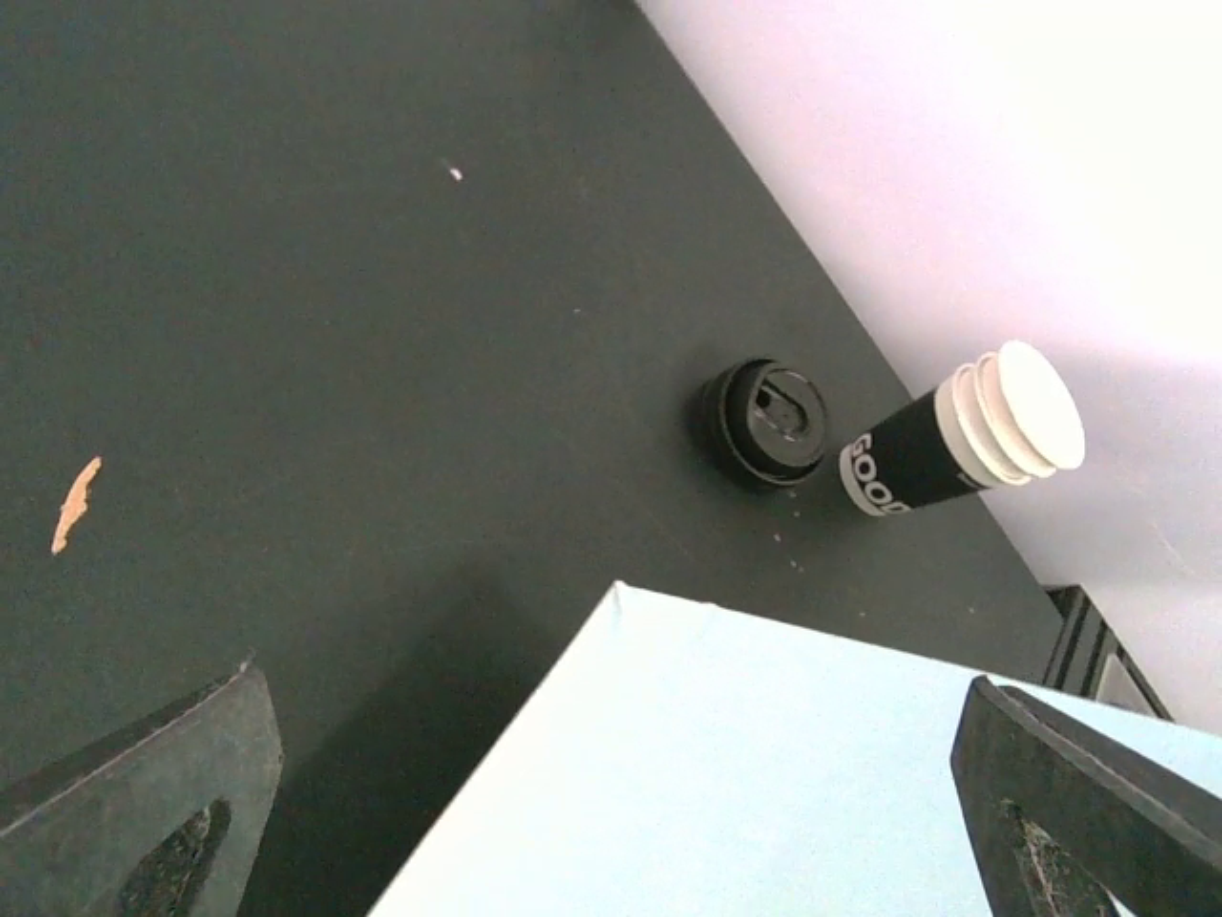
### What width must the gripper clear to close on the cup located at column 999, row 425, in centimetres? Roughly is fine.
around 7 cm

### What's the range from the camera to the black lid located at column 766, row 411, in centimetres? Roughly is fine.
around 48 cm

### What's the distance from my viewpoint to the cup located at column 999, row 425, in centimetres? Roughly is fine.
around 46 cm

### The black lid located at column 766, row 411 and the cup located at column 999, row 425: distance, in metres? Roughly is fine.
around 0.14 m

